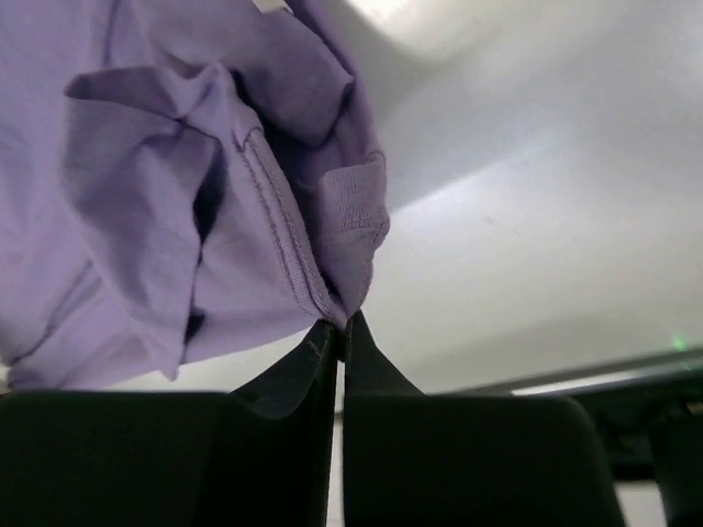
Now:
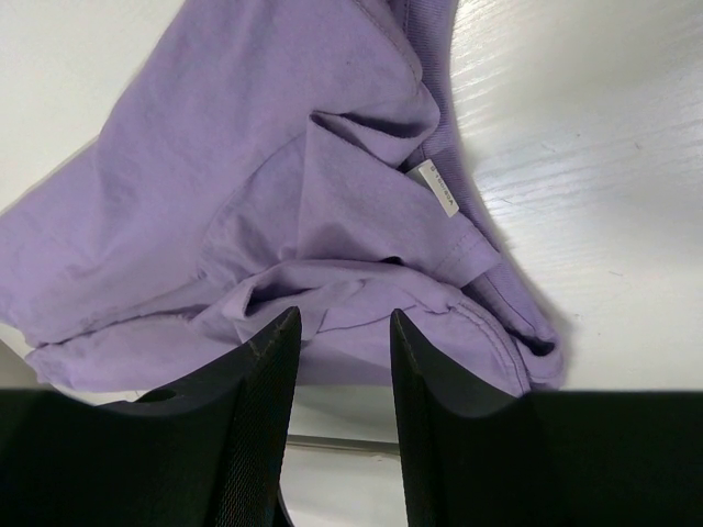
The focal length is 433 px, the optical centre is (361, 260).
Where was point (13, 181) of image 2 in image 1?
out of view
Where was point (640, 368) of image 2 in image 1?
[570, 263]
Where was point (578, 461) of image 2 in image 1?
on the gripper
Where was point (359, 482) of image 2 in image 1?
hidden
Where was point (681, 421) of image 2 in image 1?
on the gripper
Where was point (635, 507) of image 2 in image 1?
on the gripper
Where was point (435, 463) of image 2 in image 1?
on the gripper
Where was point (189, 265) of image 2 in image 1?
hidden
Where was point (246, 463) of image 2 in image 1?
on the gripper
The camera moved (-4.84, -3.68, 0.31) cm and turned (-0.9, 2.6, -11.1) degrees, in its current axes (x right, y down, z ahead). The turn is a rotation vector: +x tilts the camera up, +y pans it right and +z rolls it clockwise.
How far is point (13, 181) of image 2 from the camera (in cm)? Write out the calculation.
Same point in image 1: out of view, so can't triangulate
Depth ~ 34.5 cm
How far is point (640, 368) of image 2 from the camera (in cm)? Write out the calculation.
Same point in image 1: (570, 263)
Lens distortion: small
With the camera's turn undone = (570, 263) rotated by (0.9, -2.6, 11.1) degrees = (543, 294)
Parallax in x = 543 - 640 = -97 px
Pixels from centre = 543 - 361 = 182 px
Depth = (focal length * move right - pixels from centre * move ahead) / parallax = (433 * (-4.84) - 182 * 0.31) / (-97) = (-2095.72 - 56.42) / (-97) = -2152.14 / (-97) = 22.2 cm
